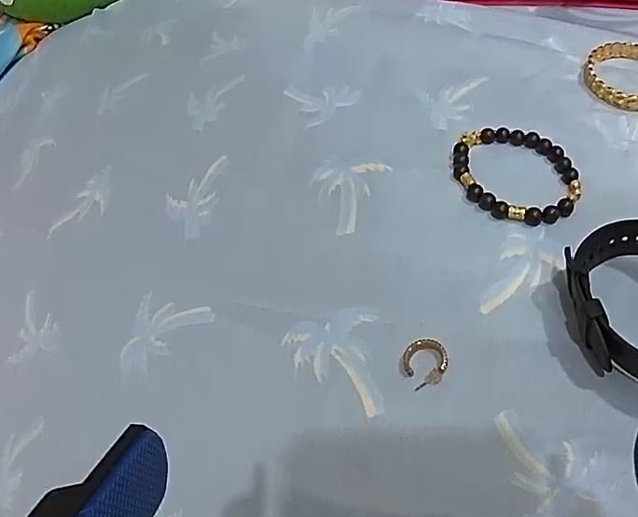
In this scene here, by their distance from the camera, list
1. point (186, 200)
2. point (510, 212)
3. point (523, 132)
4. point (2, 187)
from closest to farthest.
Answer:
point (510, 212) → point (523, 132) → point (186, 200) → point (2, 187)

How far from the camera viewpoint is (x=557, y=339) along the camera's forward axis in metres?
0.212

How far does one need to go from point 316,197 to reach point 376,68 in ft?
0.375

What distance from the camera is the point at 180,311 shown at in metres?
0.271

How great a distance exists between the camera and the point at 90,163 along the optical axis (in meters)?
0.372

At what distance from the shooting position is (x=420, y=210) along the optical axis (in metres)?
0.271

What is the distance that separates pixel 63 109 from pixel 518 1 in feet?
1.203

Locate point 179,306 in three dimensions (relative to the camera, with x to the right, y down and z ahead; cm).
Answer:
(-6.8, 2.3, 27.4)

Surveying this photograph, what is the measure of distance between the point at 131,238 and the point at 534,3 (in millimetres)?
314

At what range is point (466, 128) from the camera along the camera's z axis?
0.299 meters

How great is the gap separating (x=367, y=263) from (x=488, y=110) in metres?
0.120

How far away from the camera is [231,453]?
220 millimetres

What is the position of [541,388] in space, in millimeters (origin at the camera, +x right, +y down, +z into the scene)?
(83, 50, 202)

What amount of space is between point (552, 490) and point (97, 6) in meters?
0.626

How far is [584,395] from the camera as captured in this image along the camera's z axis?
0.195m

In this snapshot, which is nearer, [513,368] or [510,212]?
[513,368]

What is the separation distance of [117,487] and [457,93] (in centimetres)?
28.9

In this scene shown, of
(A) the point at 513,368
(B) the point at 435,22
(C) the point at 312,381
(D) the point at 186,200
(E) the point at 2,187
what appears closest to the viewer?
(A) the point at 513,368

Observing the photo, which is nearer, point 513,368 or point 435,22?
point 513,368

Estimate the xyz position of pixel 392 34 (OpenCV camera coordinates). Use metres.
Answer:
(0.047, -0.153, 0.370)

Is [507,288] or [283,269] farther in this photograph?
[283,269]

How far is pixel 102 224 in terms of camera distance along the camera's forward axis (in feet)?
1.077

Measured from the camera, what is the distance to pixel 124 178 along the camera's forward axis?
349 millimetres
